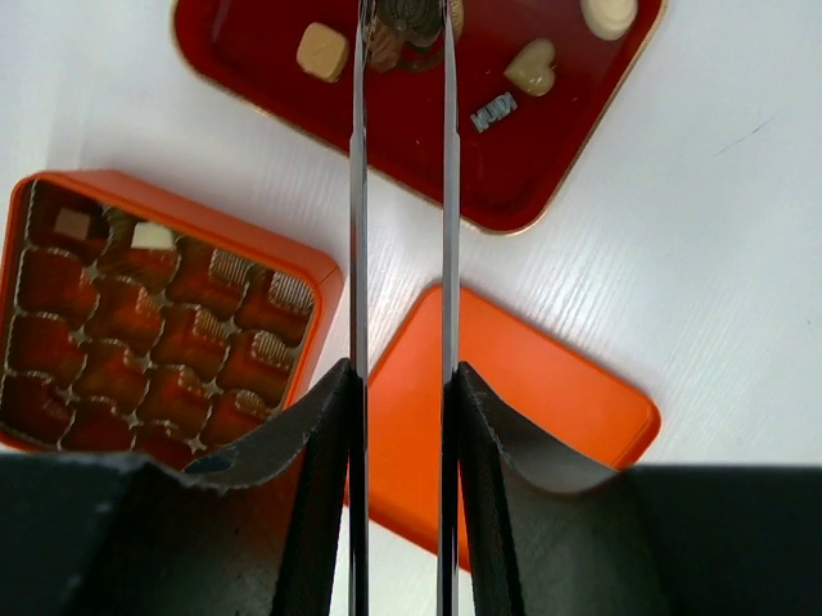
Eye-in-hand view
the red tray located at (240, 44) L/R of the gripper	left
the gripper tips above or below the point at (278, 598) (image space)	above
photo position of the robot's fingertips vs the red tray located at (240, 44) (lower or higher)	lower
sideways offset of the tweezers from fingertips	left: 11 mm
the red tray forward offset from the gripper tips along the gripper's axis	226 mm
